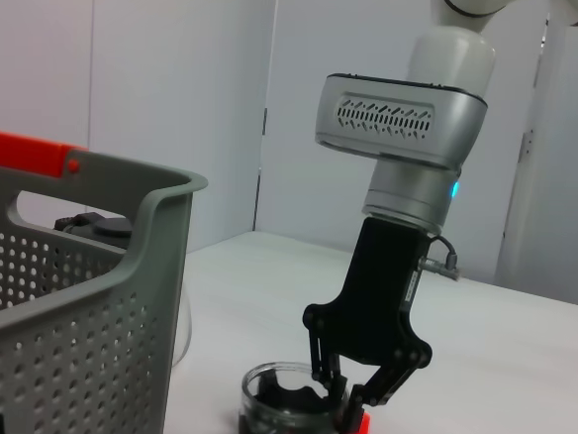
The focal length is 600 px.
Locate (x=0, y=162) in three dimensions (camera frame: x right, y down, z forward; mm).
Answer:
(-208, -39, 439)

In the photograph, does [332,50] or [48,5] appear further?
[332,50]

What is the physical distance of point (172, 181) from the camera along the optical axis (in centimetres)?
36.7

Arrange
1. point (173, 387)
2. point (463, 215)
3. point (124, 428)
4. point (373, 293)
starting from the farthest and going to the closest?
1. point (463, 215)
2. point (173, 387)
3. point (373, 293)
4. point (124, 428)

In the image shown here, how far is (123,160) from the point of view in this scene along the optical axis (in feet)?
1.304

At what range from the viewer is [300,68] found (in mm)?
953

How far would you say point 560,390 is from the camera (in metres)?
0.573

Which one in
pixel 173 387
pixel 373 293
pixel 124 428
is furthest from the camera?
pixel 173 387

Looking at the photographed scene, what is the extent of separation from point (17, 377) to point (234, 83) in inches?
26.94

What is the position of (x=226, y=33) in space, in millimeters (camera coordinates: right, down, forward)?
(-87, -254, 836)

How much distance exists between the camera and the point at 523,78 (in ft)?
2.762

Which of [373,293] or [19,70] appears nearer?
[373,293]

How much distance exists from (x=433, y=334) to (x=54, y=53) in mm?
487

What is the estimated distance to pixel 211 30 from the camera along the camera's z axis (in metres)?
0.803

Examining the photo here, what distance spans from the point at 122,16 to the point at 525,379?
553mm

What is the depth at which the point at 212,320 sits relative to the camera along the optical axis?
2.102 ft

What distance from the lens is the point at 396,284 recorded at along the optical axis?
0.369 metres

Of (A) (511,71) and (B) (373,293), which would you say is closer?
(B) (373,293)

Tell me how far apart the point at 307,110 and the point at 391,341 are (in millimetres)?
636

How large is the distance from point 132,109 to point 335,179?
0.376 meters

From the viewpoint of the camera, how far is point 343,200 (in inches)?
37.85

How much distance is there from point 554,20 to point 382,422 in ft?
2.042

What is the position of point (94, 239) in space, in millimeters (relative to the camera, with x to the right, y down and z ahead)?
(-153, 18, 478)
